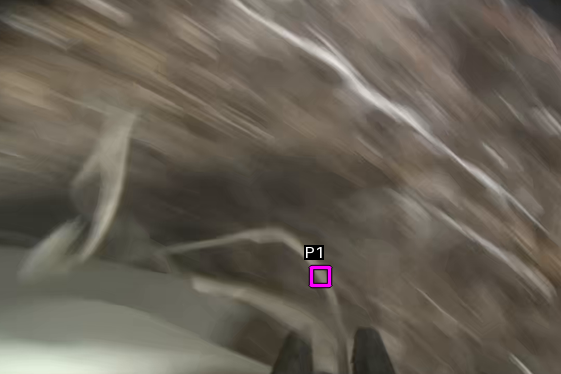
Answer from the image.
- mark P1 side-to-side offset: 6 mm to the left.
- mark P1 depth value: 218 mm.
